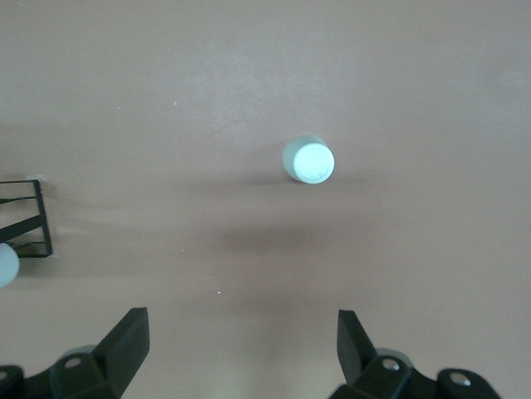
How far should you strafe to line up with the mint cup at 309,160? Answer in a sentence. Compared with the fingertips, the mint cup at 309,160 sits off to the side by 70 millimeters right.
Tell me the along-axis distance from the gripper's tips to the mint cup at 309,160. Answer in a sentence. Along the tool axis, the mint cup at 309,160 sits beyond the tool tip by 284 millimeters.
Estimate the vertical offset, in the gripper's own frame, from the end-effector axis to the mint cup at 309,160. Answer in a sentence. To line the gripper up with the mint cup at 309,160 in its own frame, it must move 83 millimeters up.
